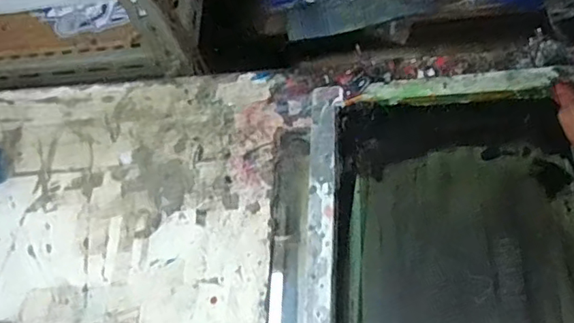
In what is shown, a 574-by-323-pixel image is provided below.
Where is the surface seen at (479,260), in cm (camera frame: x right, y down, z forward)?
(21.1, 10.8, 55.2)

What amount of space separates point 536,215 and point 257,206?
0.336m

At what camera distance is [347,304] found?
0.567m

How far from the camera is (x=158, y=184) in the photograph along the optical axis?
0.728 metres

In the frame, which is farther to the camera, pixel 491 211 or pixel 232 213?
pixel 232 213

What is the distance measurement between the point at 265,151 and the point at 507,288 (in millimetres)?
347

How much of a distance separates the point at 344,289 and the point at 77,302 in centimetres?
32.7

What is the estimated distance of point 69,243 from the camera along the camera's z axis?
72.2 cm

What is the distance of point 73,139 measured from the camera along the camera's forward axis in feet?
2.601

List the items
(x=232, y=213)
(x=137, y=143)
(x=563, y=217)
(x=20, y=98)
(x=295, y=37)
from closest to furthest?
(x=563, y=217), (x=232, y=213), (x=137, y=143), (x=20, y=98), (x=295, y=37)

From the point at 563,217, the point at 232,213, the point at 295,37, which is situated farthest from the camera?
the point at 295,37

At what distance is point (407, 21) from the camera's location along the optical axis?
3.156 feet

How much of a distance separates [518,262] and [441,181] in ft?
0.433

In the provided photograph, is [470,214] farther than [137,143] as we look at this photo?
No

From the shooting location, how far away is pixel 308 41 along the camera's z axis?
1.002 meters

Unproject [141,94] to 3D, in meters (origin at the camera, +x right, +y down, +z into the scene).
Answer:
(-0.192, -0.089, 0.795)

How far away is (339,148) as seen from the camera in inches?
26.01

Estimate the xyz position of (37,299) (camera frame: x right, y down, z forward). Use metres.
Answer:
(-0.292, 0.169, 0.698)

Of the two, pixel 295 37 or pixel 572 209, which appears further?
pixel 295 37

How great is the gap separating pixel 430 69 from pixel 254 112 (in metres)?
0.241

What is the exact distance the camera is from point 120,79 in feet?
2.673

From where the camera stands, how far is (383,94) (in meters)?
0.659

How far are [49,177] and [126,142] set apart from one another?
10.9cm
